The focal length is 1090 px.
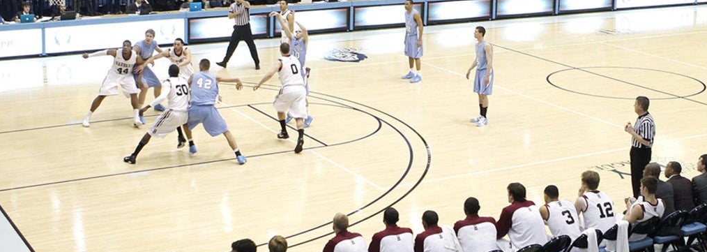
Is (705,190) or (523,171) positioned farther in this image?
(523,171)

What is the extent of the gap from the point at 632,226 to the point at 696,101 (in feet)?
31.6

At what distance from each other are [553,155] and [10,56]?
13038 mm

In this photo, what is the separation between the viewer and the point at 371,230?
528 inches

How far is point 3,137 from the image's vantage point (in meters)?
17.8

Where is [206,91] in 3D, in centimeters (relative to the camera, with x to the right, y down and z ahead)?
(-209, -49, 1579)

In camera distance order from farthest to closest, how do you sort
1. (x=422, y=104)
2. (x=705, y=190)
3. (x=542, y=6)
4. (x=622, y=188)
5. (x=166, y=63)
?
(x=542, y=6)
(x=166, y=63)
(x=422, y=104)
(x=622, y=188)
(x=705, y=190)

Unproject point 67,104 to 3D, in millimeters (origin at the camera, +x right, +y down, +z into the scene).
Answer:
(-5128, -392, 20120)

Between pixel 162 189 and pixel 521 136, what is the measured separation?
237 inches

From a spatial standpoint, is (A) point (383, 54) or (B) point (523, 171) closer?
(B) point (523, 171)

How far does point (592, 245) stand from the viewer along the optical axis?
1070 centimetres

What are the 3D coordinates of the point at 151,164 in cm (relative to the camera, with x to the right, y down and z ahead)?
(-295, 56, 1635)

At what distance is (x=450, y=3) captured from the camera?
2953cm

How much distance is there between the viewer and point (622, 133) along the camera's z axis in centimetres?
1784

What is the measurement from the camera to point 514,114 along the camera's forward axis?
1926cm

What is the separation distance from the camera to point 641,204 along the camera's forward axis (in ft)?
37.2

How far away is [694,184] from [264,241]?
5.05m

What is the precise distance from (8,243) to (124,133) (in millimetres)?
5190

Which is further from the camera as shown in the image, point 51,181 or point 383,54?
point 383,54

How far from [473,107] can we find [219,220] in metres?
7.39

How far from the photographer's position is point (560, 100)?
66.6 ft

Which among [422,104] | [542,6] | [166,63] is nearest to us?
[422,104]

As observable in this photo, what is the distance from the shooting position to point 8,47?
946 inches
